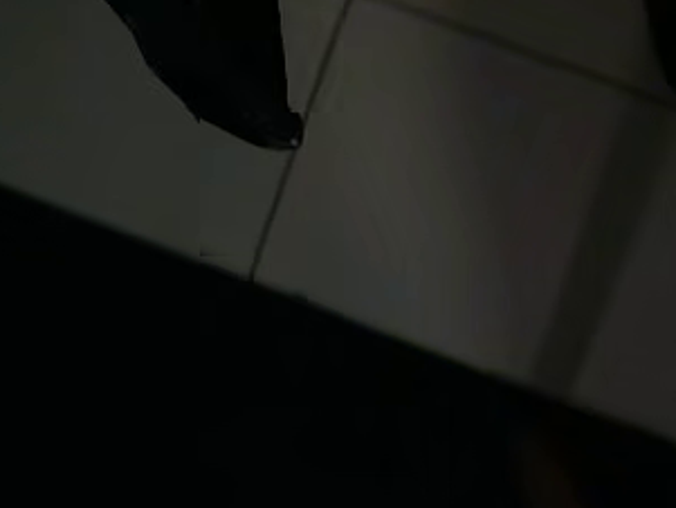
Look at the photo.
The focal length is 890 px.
Can you tell if the spot at pixel (634,354) is more than 100 cm away from the camera? Write 1 for yes and 0 for no.
0
In this image, which is closer: the spot at pixel (544,459) or the spot at pixel (16,165)?
The spot at pixel (544,459)
Camera distance of the spot at pixel (214,203)?
70.4 cm
depth of the spot at pixel (293,300)
68.8 cm
Range to the spot at pixel (627,79)?
61.5 cm
Estimate depth: the spot at pixel (504,129).
64.2 cm
If you measured straight from the spot at pixel (16,165) to the spot at pixel (504,129) with a ruler, what would you get?
37.9 cm
